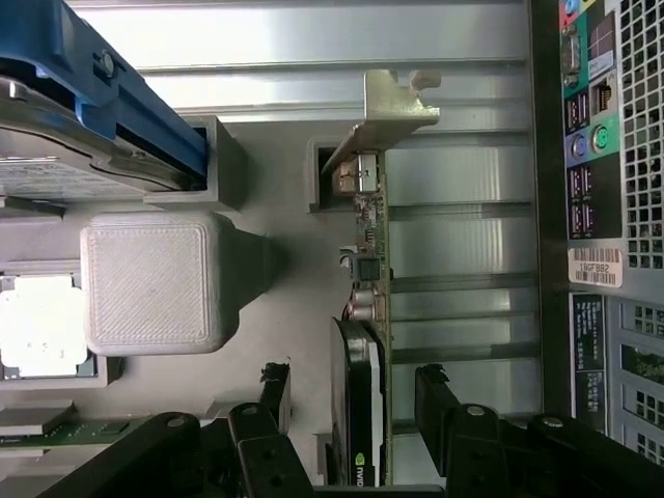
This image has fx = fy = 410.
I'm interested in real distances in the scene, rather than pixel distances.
What is the direct line distance between point (114, 310) and point (455, 32)?
22.6 cm
Measure point (416, 430) to point (447, 28), straight line.
22.3 cm
From where this photo was taken, how far away is point (114, 310)?
7.8 cm
From this vantage point, how far off is point (455, 32)?
22.3 cm
Please tell me whether point (354, 174) or point (447, 28) is farther from the camera.
point (447, 28)
Next: depth of point (416, 430) minus depth of point (581, 44).
3.6 cm
Find the distance between point (581, 44) and point (354, 174).
13.6 cm
